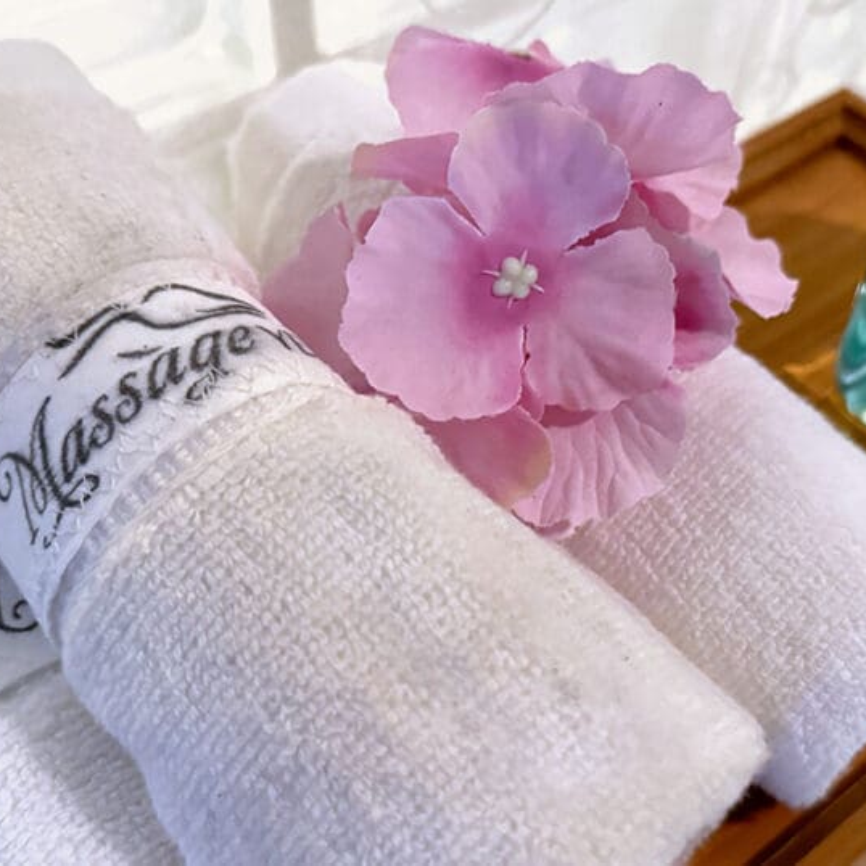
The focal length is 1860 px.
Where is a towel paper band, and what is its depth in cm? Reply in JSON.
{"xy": [118, 411], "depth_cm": 31.1}
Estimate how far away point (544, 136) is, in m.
0.326
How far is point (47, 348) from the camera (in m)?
0.319
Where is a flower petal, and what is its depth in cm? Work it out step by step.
Location: (655, 126)
Opposite edges: (511, 86), (738, 173)
Span in the image = √((738 - 511)² + (173 - 86)²) = 243 px
Actual span ≈ 4.5 cm
Depth = focal length × actual span / span in the image = 1860 × 4.5 / 243 = 34.4 cm
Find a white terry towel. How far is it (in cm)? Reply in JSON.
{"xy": [239, 527], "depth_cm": 30.3}
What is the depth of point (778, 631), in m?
0.355
